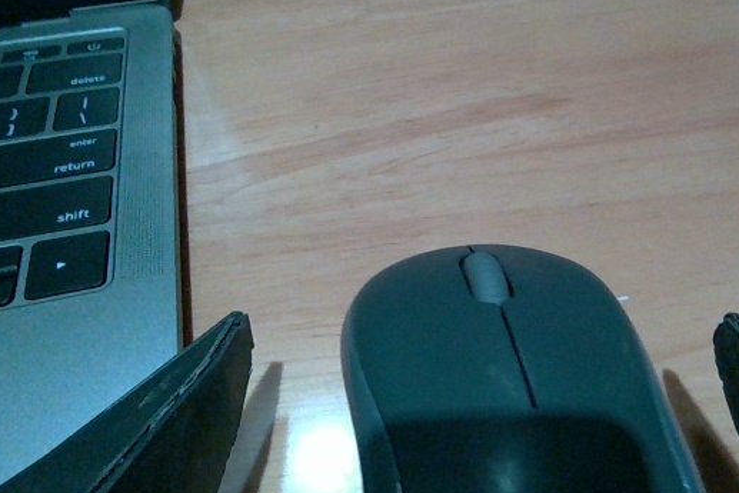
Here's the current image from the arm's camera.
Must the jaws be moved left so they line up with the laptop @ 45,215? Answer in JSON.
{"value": true}

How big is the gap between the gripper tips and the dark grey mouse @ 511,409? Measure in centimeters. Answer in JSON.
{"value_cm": 1.6}

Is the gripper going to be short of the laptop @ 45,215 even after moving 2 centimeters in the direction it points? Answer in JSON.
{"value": true}

